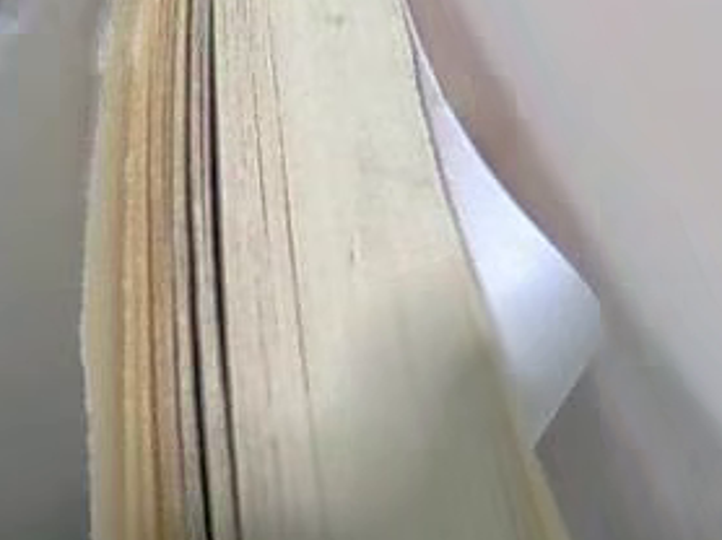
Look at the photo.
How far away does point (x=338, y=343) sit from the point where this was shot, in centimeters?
6.8 centimeters
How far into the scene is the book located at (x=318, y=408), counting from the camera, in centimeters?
6.5 centimeters
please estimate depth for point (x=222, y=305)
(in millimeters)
67 millimeters
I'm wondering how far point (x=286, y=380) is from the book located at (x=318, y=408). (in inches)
0.1 inches
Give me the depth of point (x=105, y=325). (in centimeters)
6.5 centimeters
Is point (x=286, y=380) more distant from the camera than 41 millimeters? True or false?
True
